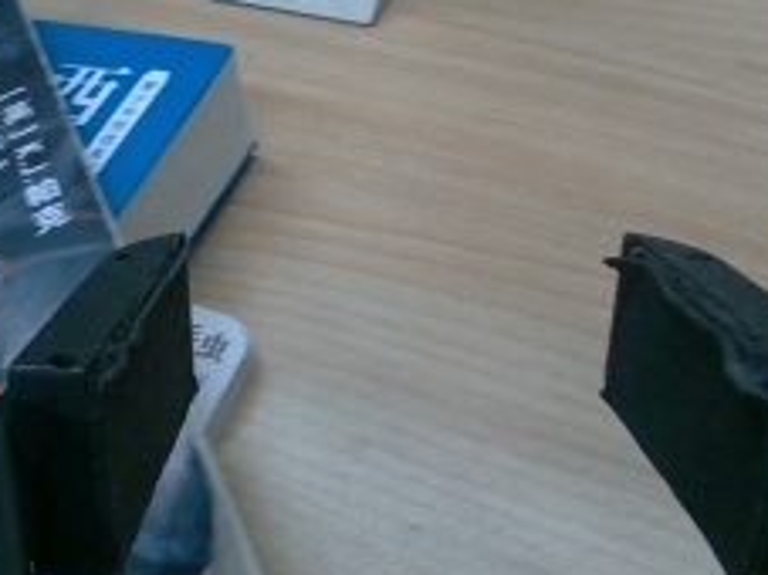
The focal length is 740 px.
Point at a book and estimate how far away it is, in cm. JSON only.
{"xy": [150, 86], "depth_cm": 20.1}
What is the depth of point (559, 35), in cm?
25.7
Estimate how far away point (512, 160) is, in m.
0.225
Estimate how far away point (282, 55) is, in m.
0.271
